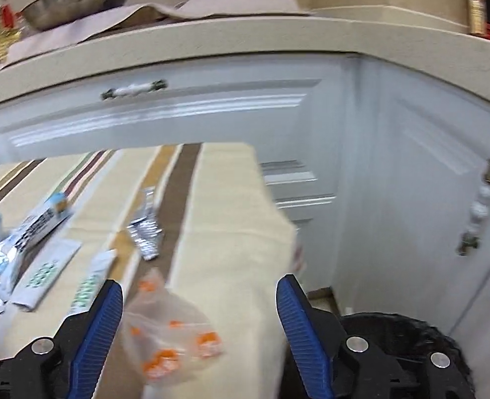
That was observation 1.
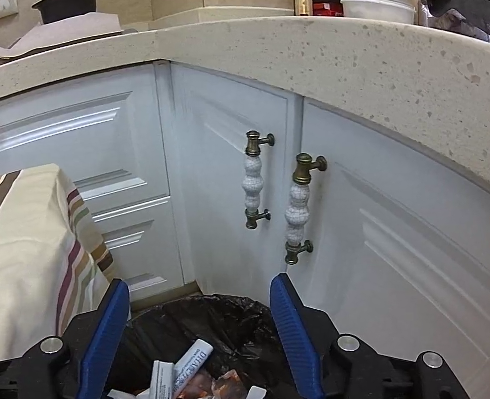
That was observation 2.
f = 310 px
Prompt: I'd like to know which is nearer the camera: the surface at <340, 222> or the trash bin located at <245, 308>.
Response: The surface at <340, 222>

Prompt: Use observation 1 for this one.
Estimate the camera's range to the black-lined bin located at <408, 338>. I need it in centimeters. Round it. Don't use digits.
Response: Thirty-five centimetres

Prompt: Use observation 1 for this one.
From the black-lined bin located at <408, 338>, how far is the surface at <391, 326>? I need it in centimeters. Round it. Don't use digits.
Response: Three centimetres

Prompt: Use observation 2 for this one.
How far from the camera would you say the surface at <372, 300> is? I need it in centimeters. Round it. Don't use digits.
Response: Twenty-four centimetres

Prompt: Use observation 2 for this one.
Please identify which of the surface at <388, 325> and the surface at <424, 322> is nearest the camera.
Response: The surface at <424, 322>

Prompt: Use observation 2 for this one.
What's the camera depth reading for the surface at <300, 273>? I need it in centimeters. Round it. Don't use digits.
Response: Thirty-four centimetres

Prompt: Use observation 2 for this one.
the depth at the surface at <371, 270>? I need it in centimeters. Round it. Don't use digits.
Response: Twenty-four centimetres

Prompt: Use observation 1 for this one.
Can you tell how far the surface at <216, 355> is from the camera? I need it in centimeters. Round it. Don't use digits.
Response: Sixteen centimetres

